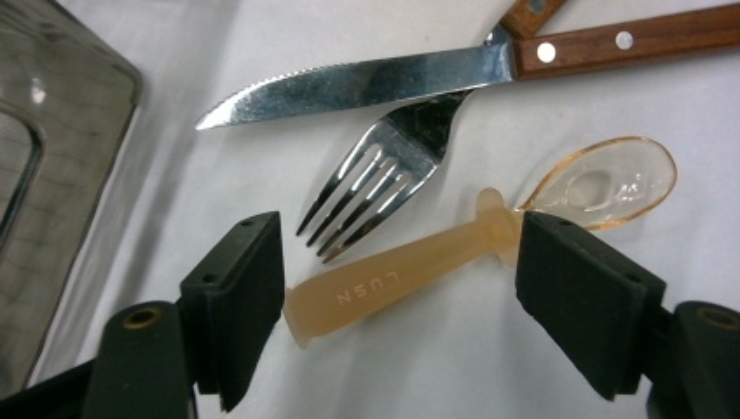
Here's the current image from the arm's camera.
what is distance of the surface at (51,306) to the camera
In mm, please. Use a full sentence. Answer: The surface at (51,306) appears at a camera distance of 123 mm.
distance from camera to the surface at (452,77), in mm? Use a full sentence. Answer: The surface at (452,77) sits 125 mm from the camera.
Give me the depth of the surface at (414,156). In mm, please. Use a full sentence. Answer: The surface at (414,156) is at a depth of 120 mm.
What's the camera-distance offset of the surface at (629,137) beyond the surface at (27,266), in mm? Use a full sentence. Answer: The surface at (629,137) is farther from the camera than the surface at (27,266) by 24 mm.
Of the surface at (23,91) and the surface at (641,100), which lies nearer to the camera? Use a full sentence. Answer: In this photo, of the surface at (23,91) and the surface at (641,100), the one closer to the camera is the surface at (23,91).
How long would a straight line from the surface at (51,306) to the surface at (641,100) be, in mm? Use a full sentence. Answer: The estimated distance from the surface at (641,100) to the surface at (51,306) is 216 mm.
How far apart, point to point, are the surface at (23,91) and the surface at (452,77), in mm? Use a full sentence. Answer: A string stretched from the surface at (23,91) to the surface at (452,77) would measure 121 mm.
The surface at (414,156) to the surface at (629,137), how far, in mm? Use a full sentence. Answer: distance from the surface at (414,156) to the surface at (629,137) is roughly 80 mm
